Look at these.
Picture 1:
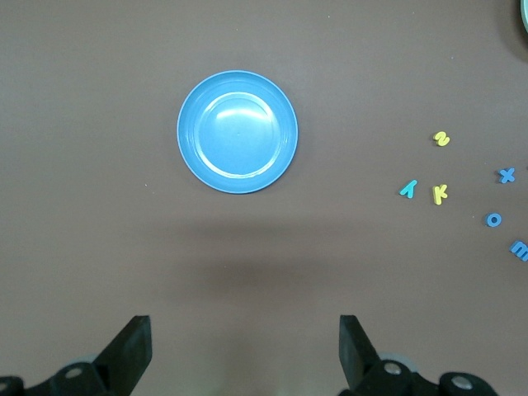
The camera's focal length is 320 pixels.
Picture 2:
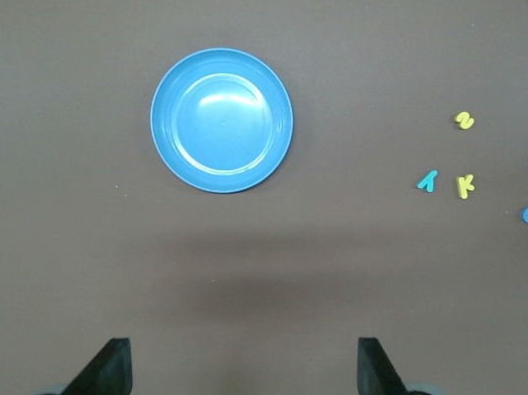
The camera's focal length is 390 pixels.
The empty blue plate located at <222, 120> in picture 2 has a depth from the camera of 55 centimeters.
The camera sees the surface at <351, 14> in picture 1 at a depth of 51 centimeters.
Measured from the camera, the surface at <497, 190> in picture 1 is 56 centimeters away.
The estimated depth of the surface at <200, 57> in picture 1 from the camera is 52 centimeters.
